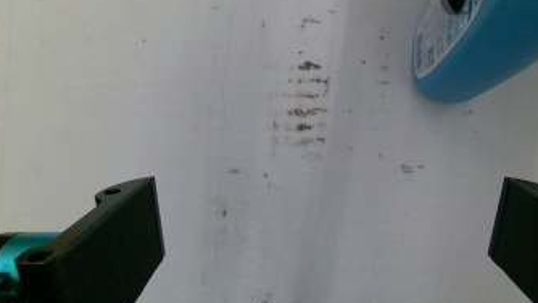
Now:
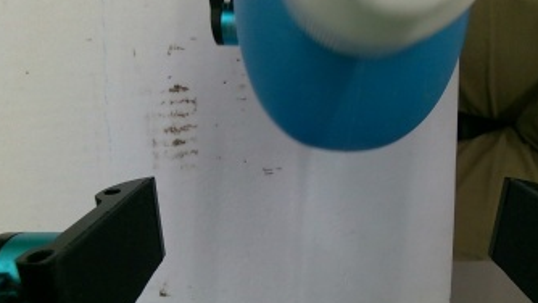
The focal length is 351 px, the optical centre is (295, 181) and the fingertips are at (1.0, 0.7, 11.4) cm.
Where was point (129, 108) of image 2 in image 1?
[251, 85]
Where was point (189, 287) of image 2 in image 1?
[297, 302]
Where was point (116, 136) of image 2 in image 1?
[232, 115]
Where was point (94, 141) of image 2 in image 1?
[206, 119]
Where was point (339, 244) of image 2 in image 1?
[488, 265]
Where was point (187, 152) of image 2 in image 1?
[312, 139]
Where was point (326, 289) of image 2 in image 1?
out of view
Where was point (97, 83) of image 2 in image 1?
[218, 55]
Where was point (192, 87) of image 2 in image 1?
[325, 65]
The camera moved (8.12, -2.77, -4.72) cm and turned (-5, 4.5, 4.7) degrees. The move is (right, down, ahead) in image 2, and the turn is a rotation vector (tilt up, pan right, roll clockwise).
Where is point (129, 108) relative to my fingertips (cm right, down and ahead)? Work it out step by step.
In image 1: (251, 85)
Lens distortion: small
Corrected for the turn = (251, 85) rotated by (5, -4.5, -4.7) degrees = (212, 55)
Parallax in x = 212 − 129 = 83 px
Pixels from centre = 212 − 295 = -83 px
Depth = (focal length × move right − pixels from centre × move ahead) / parallax = (351 × 8.12 − (-83) × (-4.72)) / 83 = (2850.12 − 391.76) / 83 = 2458.36 / 83 = 29.6 cm
Right of the camera = (x − centre x) × depth / focal length = (129 − 295) × 29.6 / 351 = -14.0 cm
Down from the camera = (y − centre y) × depth / focal length = (108 − 181) × 29.6 / 351 = -6.2 cm
From the fingertips = (right, down, depth) − fingertips = (-14.0, -6.2, 29.6) − (1.0, 0.7, 11.4) = (-15.0, -6.9, 18.2) cm
Would closing now pinch that exact spot? no
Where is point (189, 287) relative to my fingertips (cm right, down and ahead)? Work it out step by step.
In image 1: (297, 302)
Lens distortion: small
Corrected for the turn = (297, 302) rotated by (5, -4.5, -4.7) degrees = (278, 269)
Parallax in x = 278 − 189 = 89 px
Pixels from centre = 278 − 295 = -17 px
Depth = (focal length × move right − pixels from centre × move ahead) / parallax = (351 × 8.12 − (-17) × (-4.72)) / 89 = (2850.12 − 80.24) / 89 = 2769.88 / 89 = 31.1 cm
Right of the camera = (x − centre x) × depth / focal length = (189 − 295) × 31.1 / 351 = -9.4 cm
Down from the camera = (y − centre y) × depth / focal length = (287 − 181) × 31.1 / 351 = 9.4 cm
From the fingertips = (right, down, depth) − fingertips = (-9.4, 9.4, 31.1) − (1.0, 0.7, 11.4) = (-10.4, 8.7, 19.7) cm
Would closing now pinch that exact spot? no
